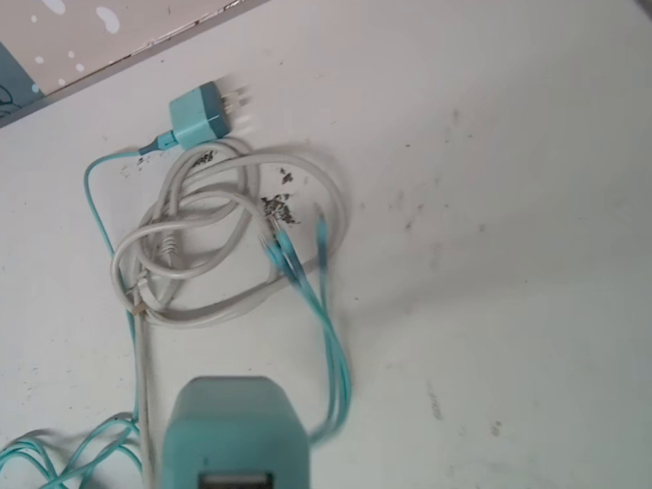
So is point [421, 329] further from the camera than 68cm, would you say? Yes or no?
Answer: No
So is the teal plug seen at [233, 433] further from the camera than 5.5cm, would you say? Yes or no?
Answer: Yes
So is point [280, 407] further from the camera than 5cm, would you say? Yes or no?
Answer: Yes
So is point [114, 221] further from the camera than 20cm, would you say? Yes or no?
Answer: Yes
